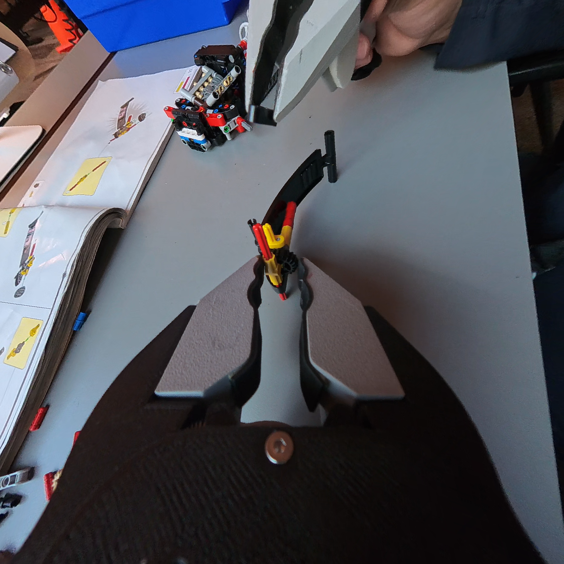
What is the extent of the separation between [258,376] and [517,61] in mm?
379

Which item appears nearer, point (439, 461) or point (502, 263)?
point (439, 461)

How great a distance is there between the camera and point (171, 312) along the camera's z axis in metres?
0.191

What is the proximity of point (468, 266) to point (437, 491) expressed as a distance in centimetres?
14.6

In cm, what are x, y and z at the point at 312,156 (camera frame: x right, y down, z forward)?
(2.2, -9.0, 17.0)

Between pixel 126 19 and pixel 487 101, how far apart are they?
547 mm

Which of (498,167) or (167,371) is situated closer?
(167,371)

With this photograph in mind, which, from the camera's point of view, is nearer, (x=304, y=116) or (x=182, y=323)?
(x=182, y=323)

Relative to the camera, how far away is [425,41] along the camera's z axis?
203 mm

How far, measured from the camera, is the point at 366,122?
218 millimetres

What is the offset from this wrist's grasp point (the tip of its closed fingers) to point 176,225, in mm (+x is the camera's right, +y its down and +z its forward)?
(-101, -39, 75)

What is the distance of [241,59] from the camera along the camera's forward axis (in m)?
0.237

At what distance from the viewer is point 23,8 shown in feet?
4.083

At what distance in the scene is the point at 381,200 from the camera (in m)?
0.183

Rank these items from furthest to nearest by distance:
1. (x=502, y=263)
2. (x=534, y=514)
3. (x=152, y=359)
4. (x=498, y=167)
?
1. (x=498, y=167)
2. (x=502, y=263)
3. (x=534, y=514)
4. (x=152, y=359)

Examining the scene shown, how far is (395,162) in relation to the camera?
193 millimetres

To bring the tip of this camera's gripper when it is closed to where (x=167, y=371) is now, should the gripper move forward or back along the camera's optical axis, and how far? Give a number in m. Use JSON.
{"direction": "back", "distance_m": 0.083}

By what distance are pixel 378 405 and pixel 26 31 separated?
5370 mm

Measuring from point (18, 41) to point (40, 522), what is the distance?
588mm

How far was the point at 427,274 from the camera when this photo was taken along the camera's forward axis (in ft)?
0.503

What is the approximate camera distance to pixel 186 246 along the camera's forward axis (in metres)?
0.213

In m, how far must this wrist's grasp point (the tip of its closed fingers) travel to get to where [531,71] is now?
0.317

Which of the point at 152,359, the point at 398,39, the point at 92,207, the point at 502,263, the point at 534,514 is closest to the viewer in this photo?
the point at 152,359

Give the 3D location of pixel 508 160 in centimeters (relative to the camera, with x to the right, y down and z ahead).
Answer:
(16.2, -8.7, 16.9)

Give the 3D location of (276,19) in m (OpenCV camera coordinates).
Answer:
(-0.003, -0.146, 0.132)

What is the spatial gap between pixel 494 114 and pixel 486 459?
0.251 m

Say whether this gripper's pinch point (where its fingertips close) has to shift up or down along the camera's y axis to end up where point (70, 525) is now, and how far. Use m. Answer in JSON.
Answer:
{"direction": "down", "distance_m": 0.057}
